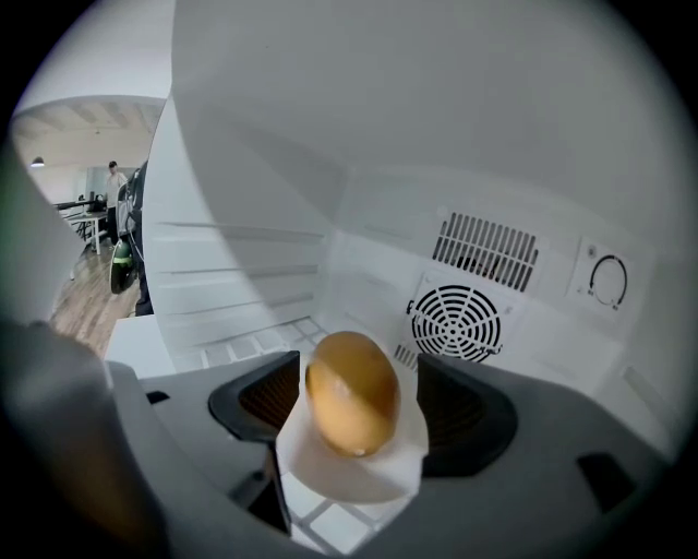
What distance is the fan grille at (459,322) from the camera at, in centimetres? 13.3 cm
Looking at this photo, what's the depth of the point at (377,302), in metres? 0.187 m
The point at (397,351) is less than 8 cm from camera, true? Nope
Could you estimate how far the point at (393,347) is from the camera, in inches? 7.0 in
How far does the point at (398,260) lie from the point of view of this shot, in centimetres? 16.9 cm
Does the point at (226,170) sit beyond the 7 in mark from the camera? Nope
